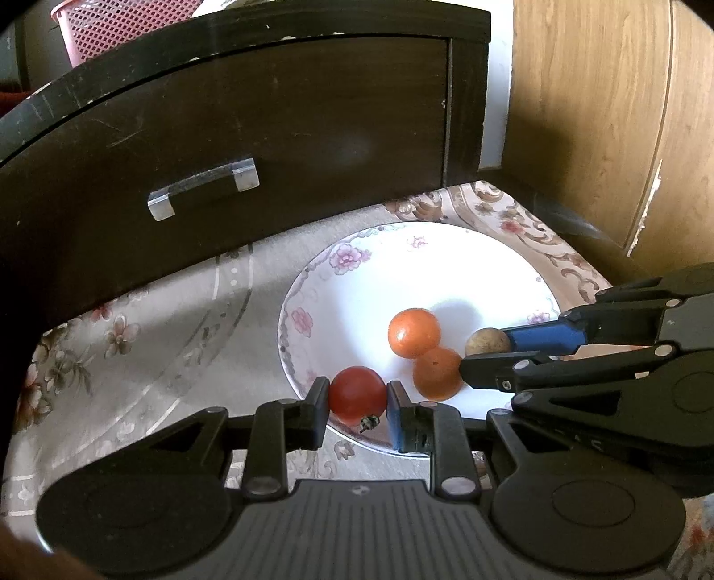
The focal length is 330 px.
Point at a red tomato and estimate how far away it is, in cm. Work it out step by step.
Location: (358, 391)
Endpoints: (346, 368), (365, 417)
Size in pixels = √((365 - 346)² + (417 - 368)²) = 53 px
True size ≈ 2.4 cm
Depth = focal length × true size / size in pixels = 330 × 2.4 / 53 = 14.9 cm
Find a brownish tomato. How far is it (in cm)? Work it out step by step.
Location: (415, 333)
Endpoints: (389, 344), (437, 320)
Size in pixels = √((437 - 389)² + (344 - 320)²) = 54 px
True size ≈ 3.2 cm
Depth = focal length × true size / size in pixels = 330 × 3.2 / 54 = 19.6 cm
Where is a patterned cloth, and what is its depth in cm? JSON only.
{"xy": [187, 343], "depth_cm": 23.7}
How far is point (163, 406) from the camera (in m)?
0.202
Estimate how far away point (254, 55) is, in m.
0.180
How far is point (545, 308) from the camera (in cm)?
19.9
